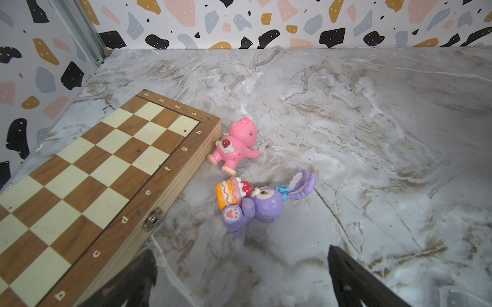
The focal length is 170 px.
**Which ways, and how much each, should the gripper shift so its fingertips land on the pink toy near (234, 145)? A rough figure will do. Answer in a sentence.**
For the jaws to reach the pink toy near (234, 145), they need to travel 1cm left, 2cm up and 11cm forward.

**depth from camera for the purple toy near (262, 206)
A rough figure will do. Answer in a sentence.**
From the viewpoint of this photo, the purple toy near (262, 206) is 14cm away.

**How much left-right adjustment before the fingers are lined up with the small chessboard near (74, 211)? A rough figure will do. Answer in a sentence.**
The left-right offset of the small chessboard near (74, 211) with respect to the end effector is 14cm left.

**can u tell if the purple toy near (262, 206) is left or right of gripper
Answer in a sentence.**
With respect to the fingers, the purple toy near (262, 206) is located on the right.

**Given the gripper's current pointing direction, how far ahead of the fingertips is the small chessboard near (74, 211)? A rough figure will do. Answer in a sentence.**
The small chessboard near (74, 211) lies ahead of the gripper tips, along the gripper axis, by 4cm.

